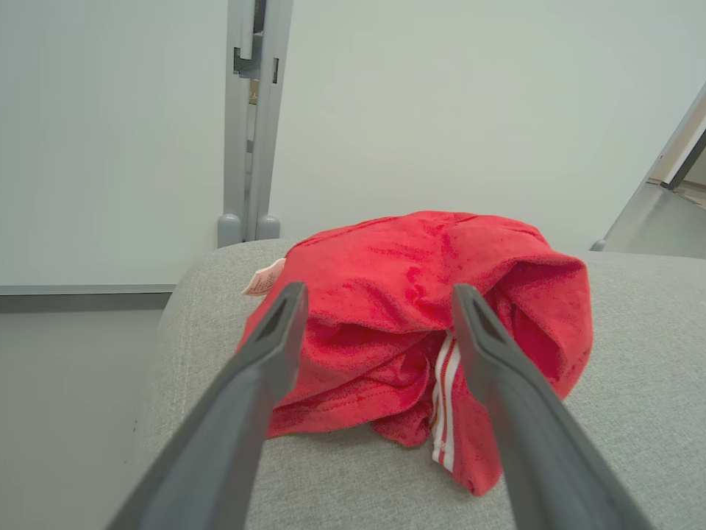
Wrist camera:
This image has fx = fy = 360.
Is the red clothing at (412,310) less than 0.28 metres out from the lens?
yes
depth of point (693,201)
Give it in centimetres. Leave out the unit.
307.2
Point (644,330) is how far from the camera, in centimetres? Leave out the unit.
38.9
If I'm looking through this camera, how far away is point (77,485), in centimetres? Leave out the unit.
46.4
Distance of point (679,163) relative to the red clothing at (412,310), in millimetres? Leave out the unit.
4045
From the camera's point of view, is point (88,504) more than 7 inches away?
yes
